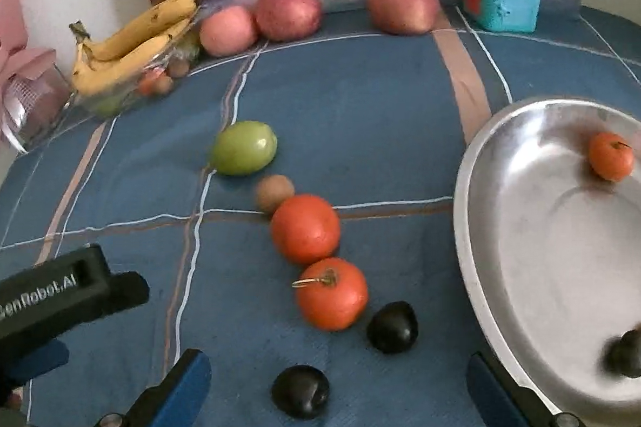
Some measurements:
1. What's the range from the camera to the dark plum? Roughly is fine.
15 cm
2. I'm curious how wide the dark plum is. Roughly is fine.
3 cm
